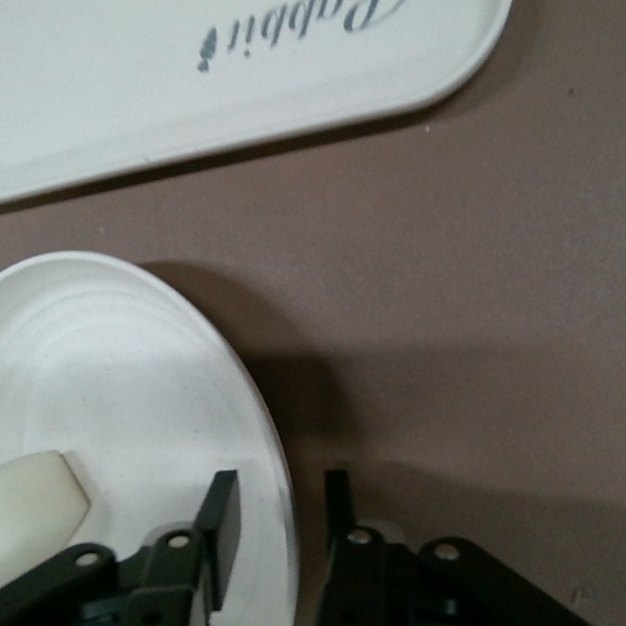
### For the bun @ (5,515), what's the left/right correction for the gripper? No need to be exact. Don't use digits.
Left eleven centimetres.

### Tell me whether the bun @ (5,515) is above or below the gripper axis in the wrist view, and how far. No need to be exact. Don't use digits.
Down two centimetres.

